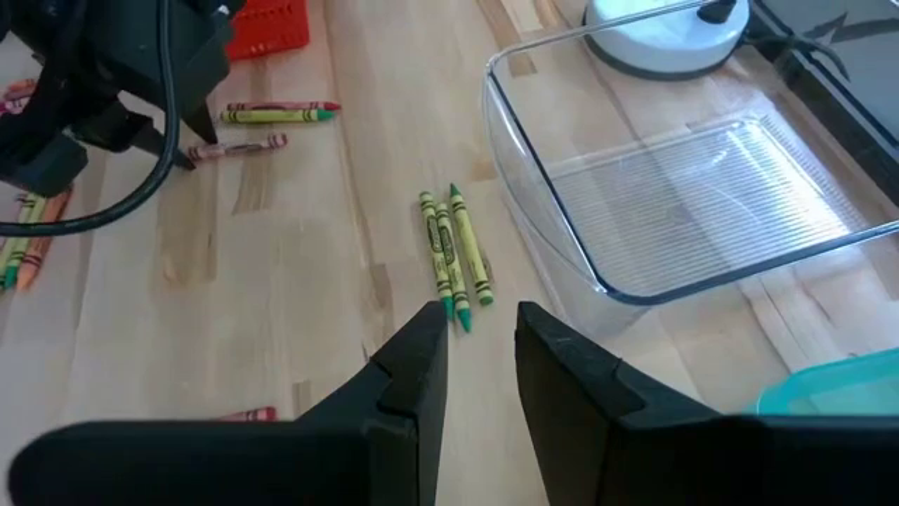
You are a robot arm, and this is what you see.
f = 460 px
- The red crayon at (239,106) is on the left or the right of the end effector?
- Left
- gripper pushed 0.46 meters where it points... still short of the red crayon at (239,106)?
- No
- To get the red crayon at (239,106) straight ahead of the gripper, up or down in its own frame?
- Up
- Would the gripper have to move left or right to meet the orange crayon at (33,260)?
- Left
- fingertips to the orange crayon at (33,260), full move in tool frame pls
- Left: 0.291 meters; down: 0.060 meters; forward: 0.188 meters
